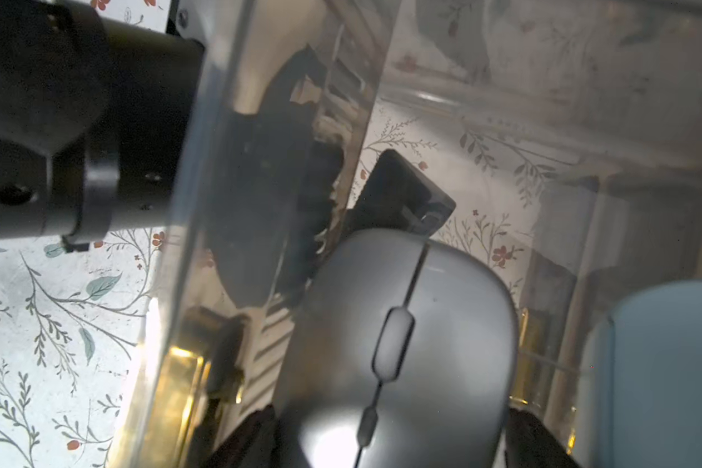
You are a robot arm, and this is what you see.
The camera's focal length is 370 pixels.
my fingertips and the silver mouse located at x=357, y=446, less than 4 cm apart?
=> Yes
